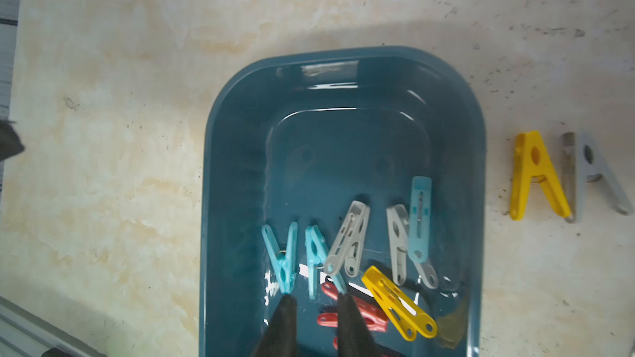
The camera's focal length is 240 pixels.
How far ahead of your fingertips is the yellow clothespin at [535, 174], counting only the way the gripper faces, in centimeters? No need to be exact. About 7 cm.
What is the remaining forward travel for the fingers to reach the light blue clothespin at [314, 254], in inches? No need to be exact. 3 in ahead.
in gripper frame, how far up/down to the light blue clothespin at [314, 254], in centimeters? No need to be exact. The TCP, moving up or down in the tool frame to center on the light blue clothespin at [314, 254], needs to go 6 cm down.
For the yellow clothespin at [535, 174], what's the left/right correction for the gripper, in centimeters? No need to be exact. For the yellow clothespin at [535, 174]: 14 cm to the right.
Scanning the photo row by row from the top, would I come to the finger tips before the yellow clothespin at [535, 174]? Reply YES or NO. NO.
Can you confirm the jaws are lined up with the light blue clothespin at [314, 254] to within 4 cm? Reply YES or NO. NO.
